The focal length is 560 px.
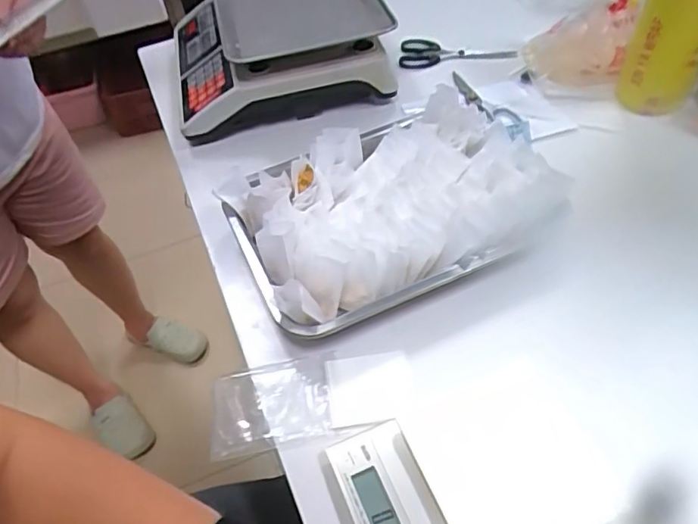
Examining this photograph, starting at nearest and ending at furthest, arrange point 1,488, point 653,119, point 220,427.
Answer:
point 1,488 < point 220,427 < point 653,119

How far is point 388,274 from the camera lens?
0.572 metres

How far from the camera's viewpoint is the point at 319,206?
64.4 centimetres

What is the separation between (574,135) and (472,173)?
189 mm

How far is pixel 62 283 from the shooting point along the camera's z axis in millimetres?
1570

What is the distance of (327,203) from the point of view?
2.117 ft

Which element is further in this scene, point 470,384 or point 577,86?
point 577,86

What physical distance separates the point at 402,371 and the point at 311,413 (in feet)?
0.315

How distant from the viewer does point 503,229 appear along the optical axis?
599 mm

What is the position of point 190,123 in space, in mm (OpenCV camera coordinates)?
(-234, -205, 821)

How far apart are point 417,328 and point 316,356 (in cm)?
10.9

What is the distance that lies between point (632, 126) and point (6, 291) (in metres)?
1.194

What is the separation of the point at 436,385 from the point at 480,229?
0.174m

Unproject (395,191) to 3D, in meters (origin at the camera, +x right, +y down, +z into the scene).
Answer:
(0.051, -0.078, 0.613)

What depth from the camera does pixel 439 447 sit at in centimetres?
51.2

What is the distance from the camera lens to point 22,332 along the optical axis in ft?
4.079

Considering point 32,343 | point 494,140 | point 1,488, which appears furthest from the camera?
point 32,343

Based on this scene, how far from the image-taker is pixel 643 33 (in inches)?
27.67

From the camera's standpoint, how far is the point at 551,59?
789 millimetres

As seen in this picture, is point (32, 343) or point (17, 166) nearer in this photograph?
point (17, 166)

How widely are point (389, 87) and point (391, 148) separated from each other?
144 mm

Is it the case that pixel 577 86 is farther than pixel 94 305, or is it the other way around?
pixel 94 305

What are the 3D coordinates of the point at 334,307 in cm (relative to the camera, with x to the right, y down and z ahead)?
(-1.6, 4.7, 58.6)
